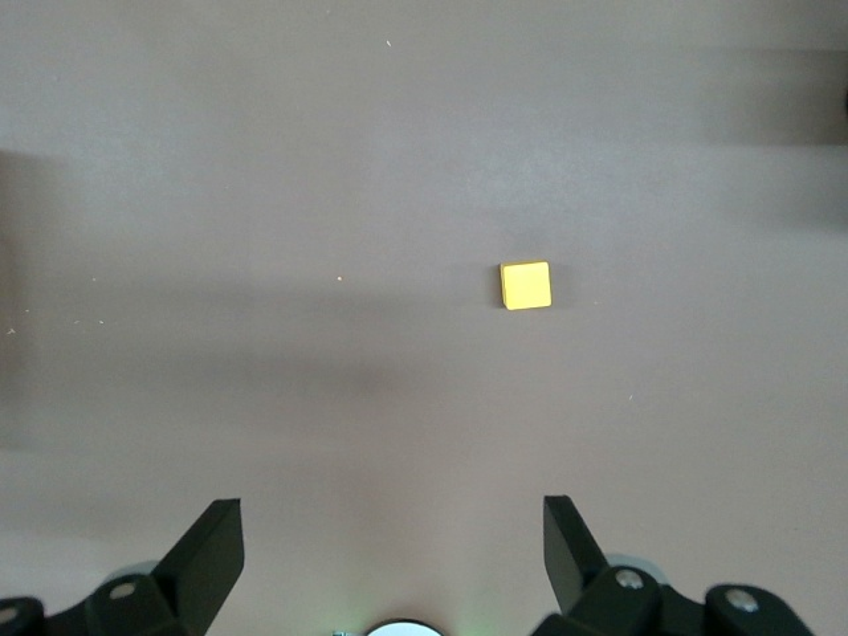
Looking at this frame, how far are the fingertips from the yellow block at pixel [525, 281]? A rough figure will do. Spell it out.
four hundred thirty-five millimetres

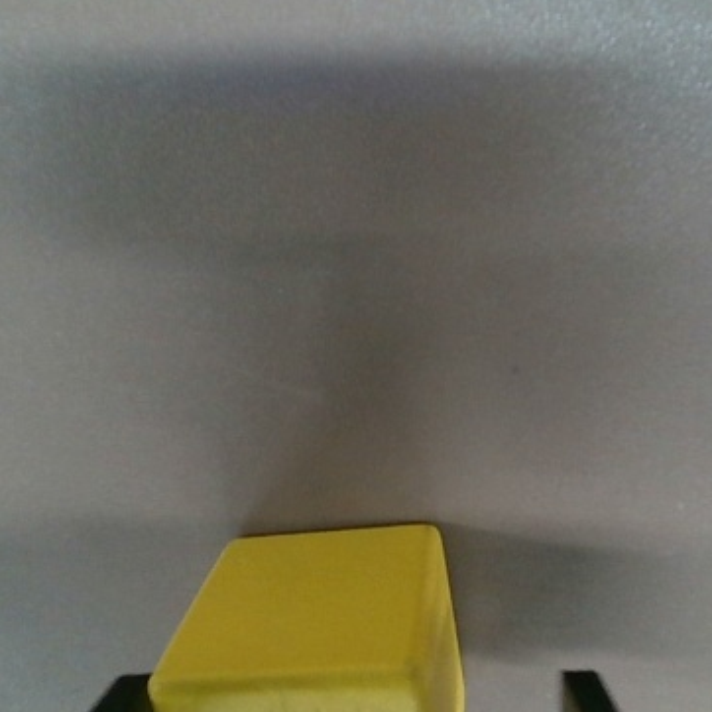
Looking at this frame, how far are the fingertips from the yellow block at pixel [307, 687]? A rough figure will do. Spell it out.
thirty-seven millimetres

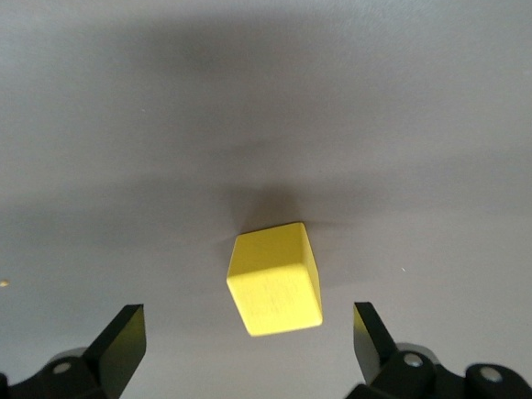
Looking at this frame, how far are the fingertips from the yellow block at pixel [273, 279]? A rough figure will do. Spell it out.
forty-nine millimetres

